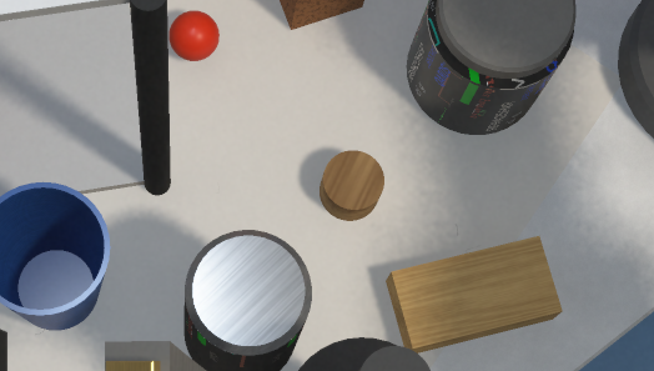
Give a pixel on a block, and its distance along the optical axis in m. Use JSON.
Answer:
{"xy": [473, 295], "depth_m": 0.948}

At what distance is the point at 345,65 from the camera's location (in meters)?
1.006

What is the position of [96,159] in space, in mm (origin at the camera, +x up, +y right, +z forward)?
(16, -137, 968)

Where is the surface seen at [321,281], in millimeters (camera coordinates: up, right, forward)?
(-57, -3, 969)

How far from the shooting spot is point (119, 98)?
3.214 feet

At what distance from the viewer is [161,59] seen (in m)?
0.744

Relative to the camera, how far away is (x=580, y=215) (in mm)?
994

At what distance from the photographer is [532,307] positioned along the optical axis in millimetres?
949

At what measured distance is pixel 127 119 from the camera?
3.204 feet

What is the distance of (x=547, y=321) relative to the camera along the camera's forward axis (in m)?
0.975

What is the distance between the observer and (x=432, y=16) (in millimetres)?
914
